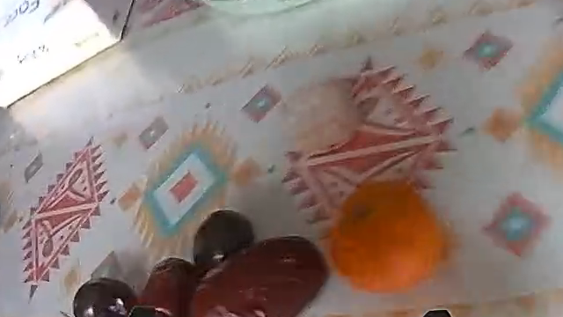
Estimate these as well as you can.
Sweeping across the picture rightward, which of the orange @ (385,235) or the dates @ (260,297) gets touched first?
The dates

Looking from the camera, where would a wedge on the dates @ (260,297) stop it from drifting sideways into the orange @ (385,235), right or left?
Right

